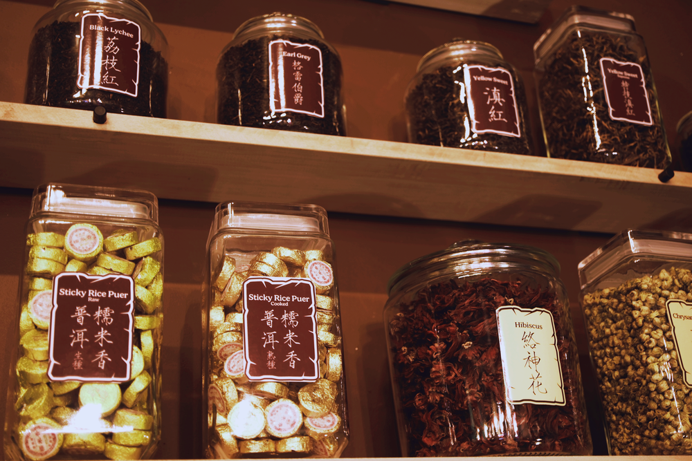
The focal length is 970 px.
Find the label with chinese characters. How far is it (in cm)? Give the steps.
Pixel: (90, 327)
Opposite edges: (86, 381), (95, 275)
Span in the image = √((95 − 86)² + (381 − 275)²) = 106 px
Actual span ≈ 8.6 cm
Depth = focal length × actual span ÷ span in the image = 970 × 8.6 ÷ 106 = 78.7 cm
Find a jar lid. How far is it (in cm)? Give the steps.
Pixel: (475, 262)
Opposite edges: (389, 278), (551, 255)
Span in the image = √((551 − 389)² + (278 − 255)²) = 164 px
Actual span ≈ 15.7 cm
Depth = focal length × actual span ÷ span in the image = 970 × 15.7 ÷ 164 = 92.9 cm
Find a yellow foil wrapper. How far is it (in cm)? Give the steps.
Pixel: (84, 444)
Opposite edges: (62, 445), (105, 443)
Span in the image = √((105 − 62)² + (445 − 443)²) = 43 px
Actual span ≈ 3.3 cm
Depth = focal length × actual span ÷ span in the image = 970 × 3.3 ÷ 43 = 74.4 cm
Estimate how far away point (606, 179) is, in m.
1.004
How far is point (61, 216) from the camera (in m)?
0.830
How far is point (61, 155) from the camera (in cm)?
91.7
